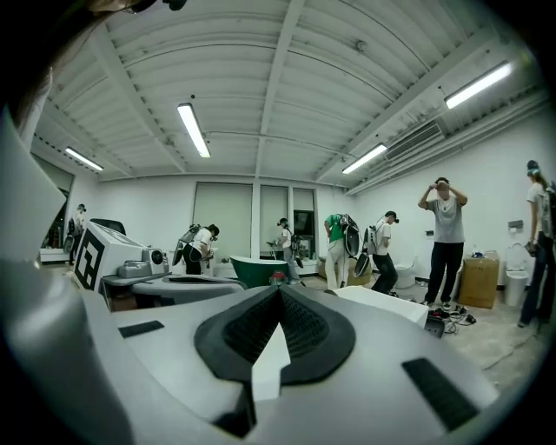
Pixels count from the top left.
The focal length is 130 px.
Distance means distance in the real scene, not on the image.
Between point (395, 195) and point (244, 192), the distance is four hundred five centimetres.
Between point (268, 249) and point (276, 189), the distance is one hundred seventy-two centimetres.
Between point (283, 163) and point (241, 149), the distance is one hundred thirteen centimetres.
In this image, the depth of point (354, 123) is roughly one hundred seventy-seven centimetres.
